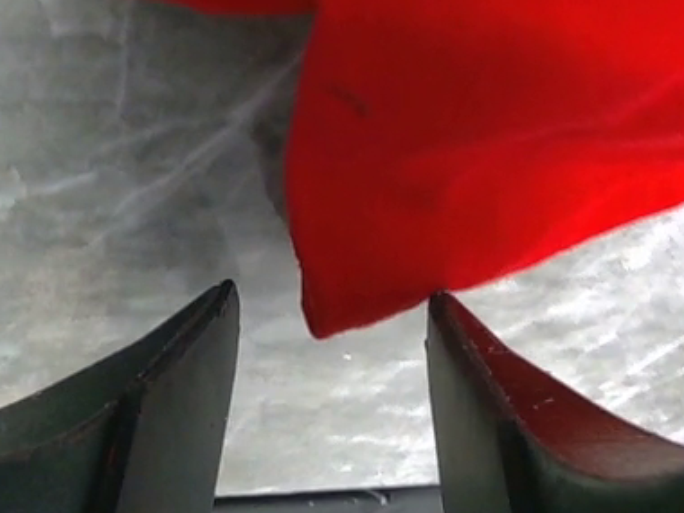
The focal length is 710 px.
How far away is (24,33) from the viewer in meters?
0.102

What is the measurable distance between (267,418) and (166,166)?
10.3 cm

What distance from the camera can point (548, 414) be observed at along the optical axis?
8.3 cm

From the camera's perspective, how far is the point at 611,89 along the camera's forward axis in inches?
5.17

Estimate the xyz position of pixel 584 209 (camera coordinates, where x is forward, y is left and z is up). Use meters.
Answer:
(0.160, -0.056, 0.011)

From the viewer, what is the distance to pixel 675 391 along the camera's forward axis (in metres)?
0.291

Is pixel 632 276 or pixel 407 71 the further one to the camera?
pixel 632 276

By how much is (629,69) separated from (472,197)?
3.9cm

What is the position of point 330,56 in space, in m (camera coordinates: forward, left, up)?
(0.115, 0.002, 0.033)

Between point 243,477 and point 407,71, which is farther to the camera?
point 243,477

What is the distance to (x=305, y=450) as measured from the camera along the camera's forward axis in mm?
232

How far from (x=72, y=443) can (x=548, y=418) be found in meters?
0.051

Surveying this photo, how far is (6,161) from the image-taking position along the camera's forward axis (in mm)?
117

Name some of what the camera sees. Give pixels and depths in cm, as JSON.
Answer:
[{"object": "red cloth", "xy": [542, 18], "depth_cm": 11.7}]

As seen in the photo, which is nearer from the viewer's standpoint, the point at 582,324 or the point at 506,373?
the point at 506,373

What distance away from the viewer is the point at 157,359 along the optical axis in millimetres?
103

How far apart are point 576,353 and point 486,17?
15.2cm

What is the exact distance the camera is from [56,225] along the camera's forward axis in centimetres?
13.1
